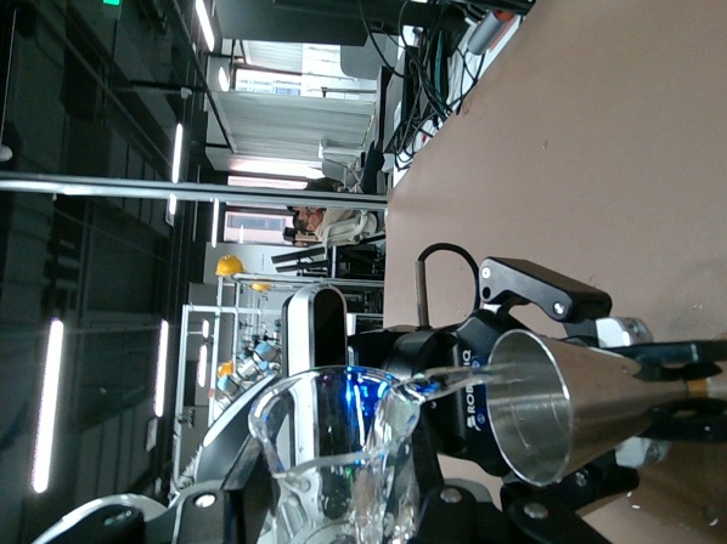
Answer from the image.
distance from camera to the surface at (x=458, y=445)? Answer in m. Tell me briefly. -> The range from the camera to the surface at (x=458, y=445) is 0.236 meters.
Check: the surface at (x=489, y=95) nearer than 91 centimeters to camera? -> Yes
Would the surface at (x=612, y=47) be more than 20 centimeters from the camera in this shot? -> Yes
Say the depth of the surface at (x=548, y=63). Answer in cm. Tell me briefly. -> The surface at (x=548, y=63) lies at roughly 50.2 centimeters from the camera.
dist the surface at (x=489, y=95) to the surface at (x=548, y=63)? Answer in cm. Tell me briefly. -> The estimated distance from the surface at (x=548, y=63) to the surface at (x=489, y=95) is 16.6 centimeters.
